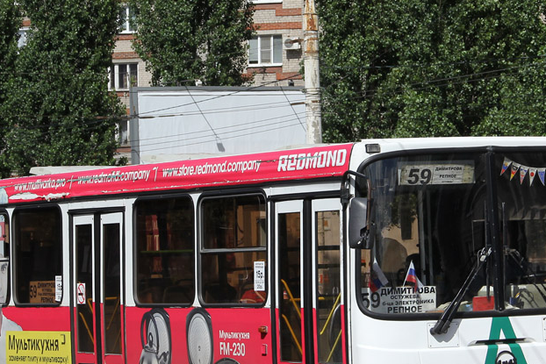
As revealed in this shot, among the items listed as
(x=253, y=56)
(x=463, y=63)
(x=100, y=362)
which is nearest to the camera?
(x=100, y=362)

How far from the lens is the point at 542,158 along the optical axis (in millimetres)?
10842

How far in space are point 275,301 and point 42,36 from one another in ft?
152

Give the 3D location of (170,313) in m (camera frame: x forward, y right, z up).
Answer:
(12.28, -0.86, -1.11)

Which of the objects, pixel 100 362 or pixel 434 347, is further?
pixel 100 362

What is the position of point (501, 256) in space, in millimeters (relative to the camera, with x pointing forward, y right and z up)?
(10430, 1641, -536)

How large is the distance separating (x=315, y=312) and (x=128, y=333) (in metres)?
2.74

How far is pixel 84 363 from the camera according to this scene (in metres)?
13.5

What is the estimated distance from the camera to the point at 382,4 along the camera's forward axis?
146 ft

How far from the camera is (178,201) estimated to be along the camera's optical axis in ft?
40.3

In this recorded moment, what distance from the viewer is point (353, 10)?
45.6m

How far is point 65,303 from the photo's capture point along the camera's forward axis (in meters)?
13.8

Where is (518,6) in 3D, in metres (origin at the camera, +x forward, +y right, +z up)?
(37.97, 6.41, 4.59)

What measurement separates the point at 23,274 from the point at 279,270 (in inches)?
167

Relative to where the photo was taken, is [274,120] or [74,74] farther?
[74,74]

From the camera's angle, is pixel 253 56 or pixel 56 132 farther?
pixel 253 56

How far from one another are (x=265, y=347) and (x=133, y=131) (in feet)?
99.7

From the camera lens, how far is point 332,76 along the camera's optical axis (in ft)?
150

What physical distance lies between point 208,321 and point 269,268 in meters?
0.93

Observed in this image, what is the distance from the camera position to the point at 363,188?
10.1 m

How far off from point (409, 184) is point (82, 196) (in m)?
4.27

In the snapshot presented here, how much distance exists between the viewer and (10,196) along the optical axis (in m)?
14.7

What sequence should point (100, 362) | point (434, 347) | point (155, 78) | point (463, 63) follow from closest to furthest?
point (434, 347) → point (100, 362) → point (463, 63) → point (155, 78)
